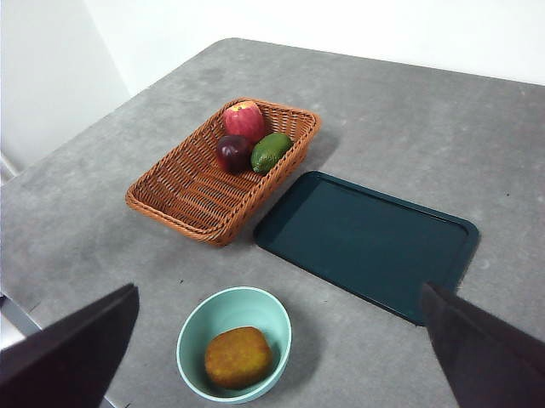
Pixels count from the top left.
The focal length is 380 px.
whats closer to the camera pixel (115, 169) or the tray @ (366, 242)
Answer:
tray @ (366, 242)
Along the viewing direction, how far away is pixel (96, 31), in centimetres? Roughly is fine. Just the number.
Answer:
131
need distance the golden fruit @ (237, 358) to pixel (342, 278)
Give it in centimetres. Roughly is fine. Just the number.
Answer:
16
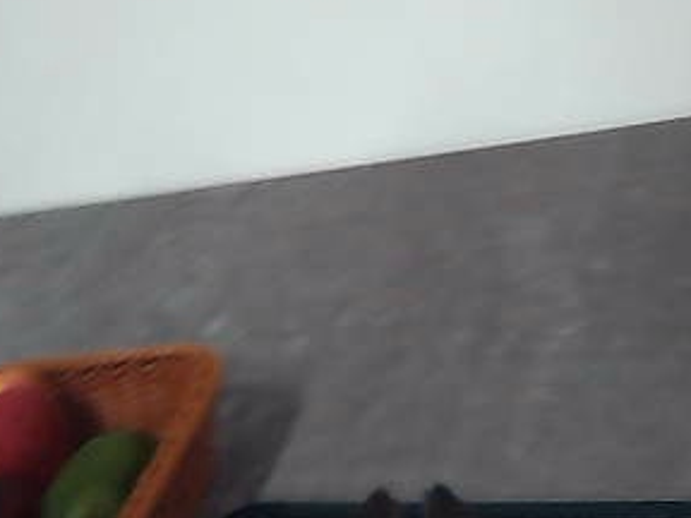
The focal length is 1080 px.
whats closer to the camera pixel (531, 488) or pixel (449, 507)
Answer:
pixel (449, 507)
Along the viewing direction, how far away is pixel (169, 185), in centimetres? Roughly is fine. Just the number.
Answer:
96
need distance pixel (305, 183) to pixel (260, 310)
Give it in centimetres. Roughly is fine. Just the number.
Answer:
17
